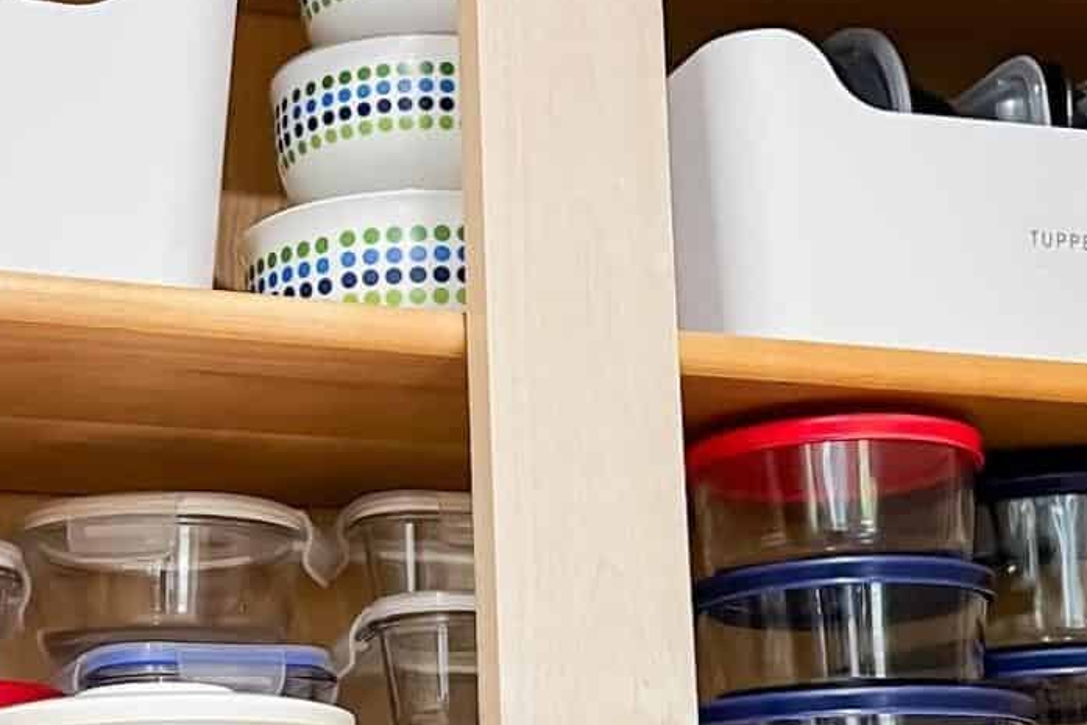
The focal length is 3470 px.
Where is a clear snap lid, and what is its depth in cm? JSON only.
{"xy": [159, 527], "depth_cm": 173.2}
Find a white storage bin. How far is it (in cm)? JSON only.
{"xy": [1006, 228], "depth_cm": 177.4}
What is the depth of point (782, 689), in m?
1.730
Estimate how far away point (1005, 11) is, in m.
2.043
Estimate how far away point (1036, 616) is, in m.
1.851
